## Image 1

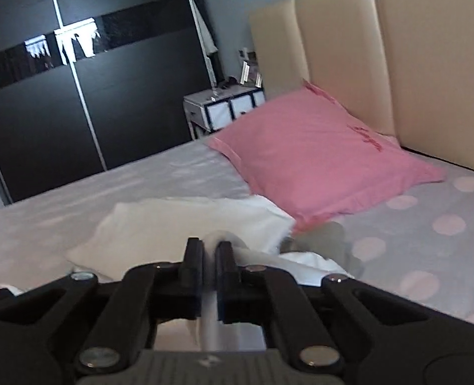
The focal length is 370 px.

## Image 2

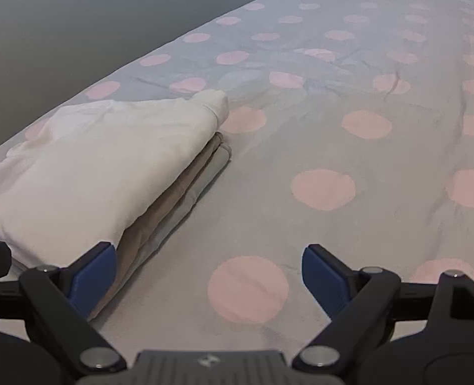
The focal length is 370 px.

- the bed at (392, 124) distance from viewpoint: 50.4cm
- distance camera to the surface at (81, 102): 68.0cm
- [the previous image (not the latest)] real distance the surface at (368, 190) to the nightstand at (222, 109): 123.4cm
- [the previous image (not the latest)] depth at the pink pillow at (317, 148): 96.0cm
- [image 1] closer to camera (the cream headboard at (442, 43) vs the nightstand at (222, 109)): The cream headboard
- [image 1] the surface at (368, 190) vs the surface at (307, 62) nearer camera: The surface at (368, 190)
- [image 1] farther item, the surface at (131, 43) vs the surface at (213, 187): The surface at (131, 43)
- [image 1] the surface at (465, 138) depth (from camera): 83.9cm
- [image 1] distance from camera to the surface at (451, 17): 71.9cm
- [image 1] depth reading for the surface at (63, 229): 114.5cm
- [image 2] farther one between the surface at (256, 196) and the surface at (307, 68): The surface at (307, 68)
